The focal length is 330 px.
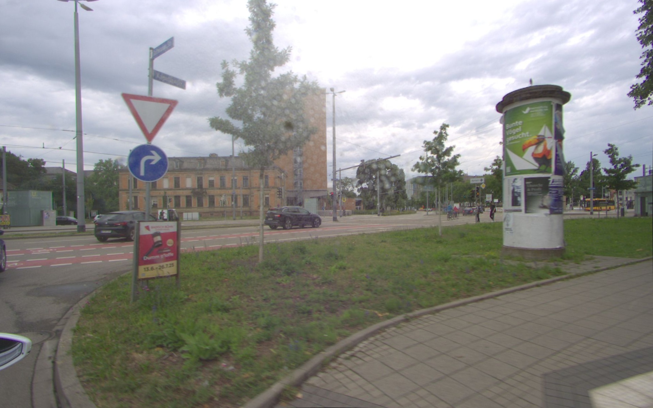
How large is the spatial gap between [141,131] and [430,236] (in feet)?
40.1

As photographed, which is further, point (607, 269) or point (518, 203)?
point (518, 203)

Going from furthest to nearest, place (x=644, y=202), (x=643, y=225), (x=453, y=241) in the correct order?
(x=644, y=202) > (x=643, y=225) > (x=453, y=241)

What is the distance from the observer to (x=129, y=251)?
12.3 metres

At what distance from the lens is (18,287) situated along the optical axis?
21.5 ft

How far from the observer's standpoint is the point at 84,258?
34.0ft

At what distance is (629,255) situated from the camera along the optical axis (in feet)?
29.2

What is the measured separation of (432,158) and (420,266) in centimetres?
862

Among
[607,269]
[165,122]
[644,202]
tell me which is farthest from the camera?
[644,202]

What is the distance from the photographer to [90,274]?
7.84 meters

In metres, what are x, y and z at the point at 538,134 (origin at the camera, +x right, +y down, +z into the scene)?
(5.17, -1.77, 8.17)

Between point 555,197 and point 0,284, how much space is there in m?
12.6

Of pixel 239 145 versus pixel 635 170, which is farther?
pixel 635 170

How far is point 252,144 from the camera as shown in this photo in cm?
815

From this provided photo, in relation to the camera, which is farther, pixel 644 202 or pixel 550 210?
pixel 644 202

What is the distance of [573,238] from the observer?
564 inches

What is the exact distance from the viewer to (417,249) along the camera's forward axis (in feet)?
36.8

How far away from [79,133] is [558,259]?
83.2 feet

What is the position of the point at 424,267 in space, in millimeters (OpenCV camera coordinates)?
(2250, 1259, 7656)

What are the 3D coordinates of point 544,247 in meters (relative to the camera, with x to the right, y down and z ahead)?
(5.30, 0.87, 8.14)

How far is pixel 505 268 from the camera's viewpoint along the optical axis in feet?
23.2

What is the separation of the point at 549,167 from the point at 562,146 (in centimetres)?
65

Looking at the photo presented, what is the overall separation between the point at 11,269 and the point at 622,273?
14.3 m
